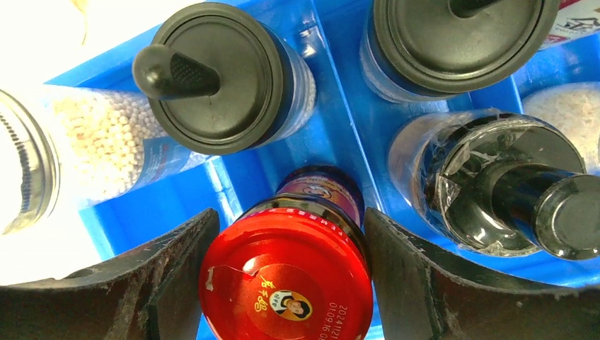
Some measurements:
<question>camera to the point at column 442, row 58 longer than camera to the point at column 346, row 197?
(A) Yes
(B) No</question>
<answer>(B)</answer>
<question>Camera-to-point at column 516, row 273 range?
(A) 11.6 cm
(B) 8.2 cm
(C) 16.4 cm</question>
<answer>(C)</answer>
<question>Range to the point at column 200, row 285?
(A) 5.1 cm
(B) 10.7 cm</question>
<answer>(B)</answer>
